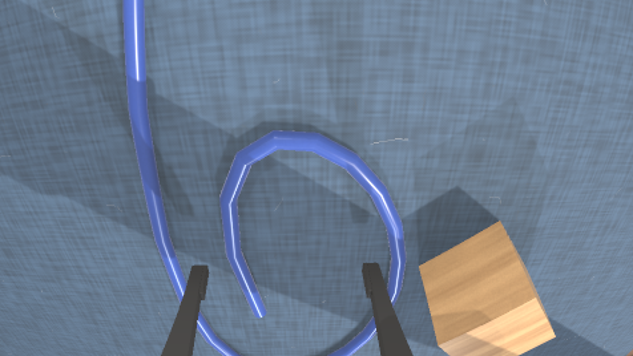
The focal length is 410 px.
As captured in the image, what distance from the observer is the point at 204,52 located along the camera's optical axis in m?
0.118

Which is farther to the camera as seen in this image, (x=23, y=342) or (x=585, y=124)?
(x=23, y=342)

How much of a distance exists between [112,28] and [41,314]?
18.8cm

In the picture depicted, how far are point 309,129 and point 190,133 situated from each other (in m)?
0.040

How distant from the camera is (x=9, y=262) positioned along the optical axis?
0.570ft

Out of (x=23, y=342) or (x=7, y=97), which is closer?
(x=7, y=97)

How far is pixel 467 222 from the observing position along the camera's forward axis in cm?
16.4

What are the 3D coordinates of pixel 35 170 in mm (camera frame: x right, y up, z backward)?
(-113, 3, -140)

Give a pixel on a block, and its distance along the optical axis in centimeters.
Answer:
(484, 302), 14.5 centimeters

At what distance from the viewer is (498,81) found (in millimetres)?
127

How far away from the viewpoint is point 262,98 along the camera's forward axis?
0.422 ft

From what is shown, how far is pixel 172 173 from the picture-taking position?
0.473 feet

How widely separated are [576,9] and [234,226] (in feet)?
0.474

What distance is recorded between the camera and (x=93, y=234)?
16.2cm

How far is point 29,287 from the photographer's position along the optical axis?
0.186 meters

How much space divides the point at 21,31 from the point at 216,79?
0.070m

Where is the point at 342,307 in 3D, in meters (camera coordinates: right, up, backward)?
(0.013, -0.063, -0.195)
